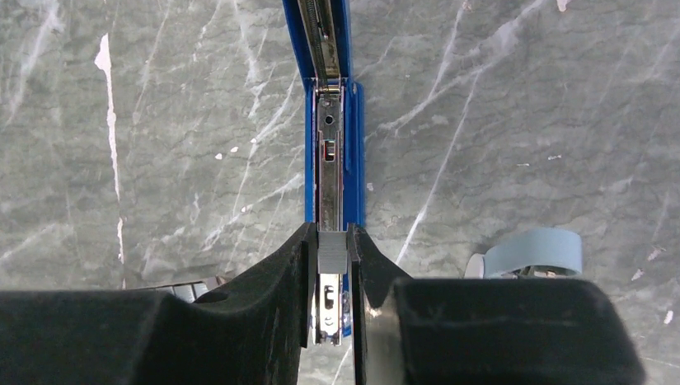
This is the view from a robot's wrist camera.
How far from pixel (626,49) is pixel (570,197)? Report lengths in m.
~0.082m

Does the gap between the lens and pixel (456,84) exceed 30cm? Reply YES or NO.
NO

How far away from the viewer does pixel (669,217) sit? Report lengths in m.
~0.194m

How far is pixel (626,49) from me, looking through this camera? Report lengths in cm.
~18.3cm

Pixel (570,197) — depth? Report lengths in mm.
~199mm

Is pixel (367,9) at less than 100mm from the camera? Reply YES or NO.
NO

